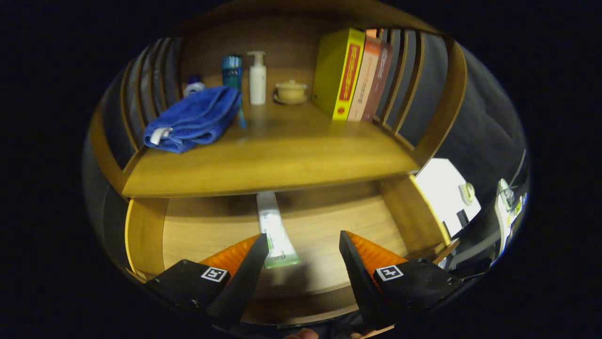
**How far off is the open drawer at (x=329, y=221) from whoever took this picture, in cm?**
27.9 cm

**Find which of pixel (x=360, y=101) and the tube at (x=277, y=230) lies farther from the camera.**
pixel (x=360, y=101)

**Could you check which is nearer to the camera, pixel (x=277, y=272) or pixel (x=296, y=221)?**
pixel (x=277, y=272)

